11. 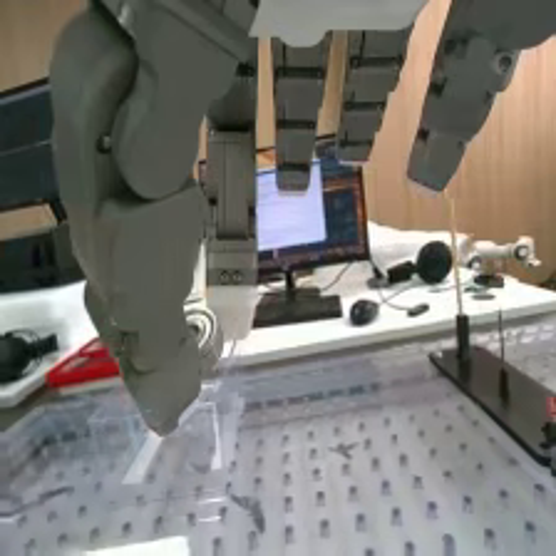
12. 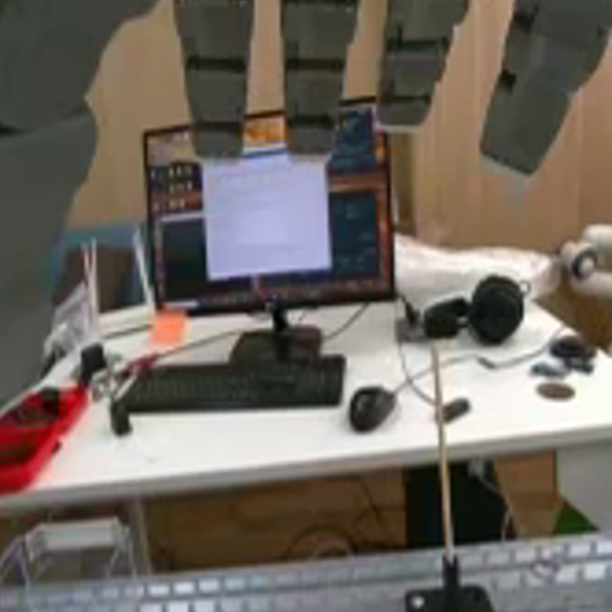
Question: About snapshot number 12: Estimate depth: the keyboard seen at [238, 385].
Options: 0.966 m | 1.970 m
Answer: 0.966 m

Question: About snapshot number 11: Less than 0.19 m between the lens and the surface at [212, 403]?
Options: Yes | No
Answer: No

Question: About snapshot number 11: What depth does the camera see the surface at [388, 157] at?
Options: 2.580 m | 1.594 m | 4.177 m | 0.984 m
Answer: 2.580 m

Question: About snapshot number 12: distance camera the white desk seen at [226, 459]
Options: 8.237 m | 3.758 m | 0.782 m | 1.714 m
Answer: 0.782 m

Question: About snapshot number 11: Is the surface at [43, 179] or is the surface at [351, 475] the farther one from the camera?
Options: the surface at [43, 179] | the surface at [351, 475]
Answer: the surface at [43, 179]

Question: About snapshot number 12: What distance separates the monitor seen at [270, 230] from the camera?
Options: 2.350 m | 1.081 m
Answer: 1.081 m

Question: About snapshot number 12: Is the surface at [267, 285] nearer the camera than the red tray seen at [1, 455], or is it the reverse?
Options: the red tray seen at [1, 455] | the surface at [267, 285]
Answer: the red tray seen at [1, 455]

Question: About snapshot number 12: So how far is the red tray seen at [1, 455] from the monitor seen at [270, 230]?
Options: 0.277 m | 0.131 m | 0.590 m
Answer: 0.590 m

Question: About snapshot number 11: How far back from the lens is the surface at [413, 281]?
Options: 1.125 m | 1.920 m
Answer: 1.125 m

